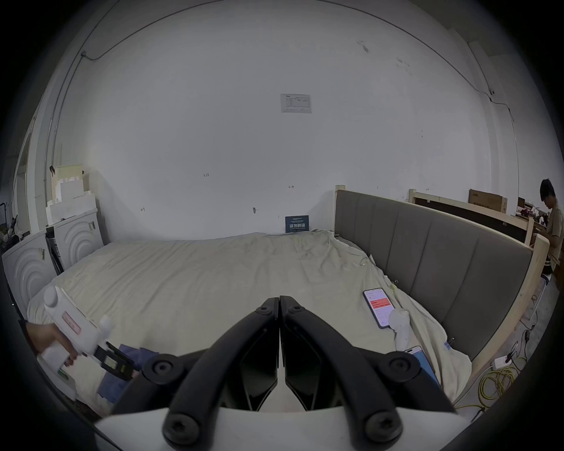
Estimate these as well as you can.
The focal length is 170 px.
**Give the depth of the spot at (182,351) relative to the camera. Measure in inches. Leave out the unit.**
12.0

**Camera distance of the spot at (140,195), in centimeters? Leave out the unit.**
105.7

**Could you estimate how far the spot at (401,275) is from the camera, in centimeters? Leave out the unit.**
47.0

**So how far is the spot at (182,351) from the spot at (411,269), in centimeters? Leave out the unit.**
71.0

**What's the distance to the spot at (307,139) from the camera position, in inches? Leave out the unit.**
42.7

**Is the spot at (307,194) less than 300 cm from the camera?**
yes

